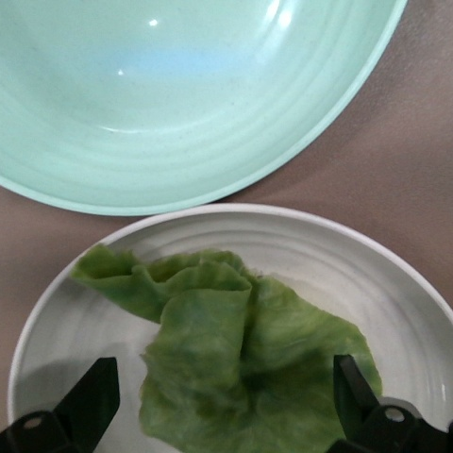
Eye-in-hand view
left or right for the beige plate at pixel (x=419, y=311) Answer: right
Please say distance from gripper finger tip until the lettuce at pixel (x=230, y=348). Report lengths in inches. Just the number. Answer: 1.0
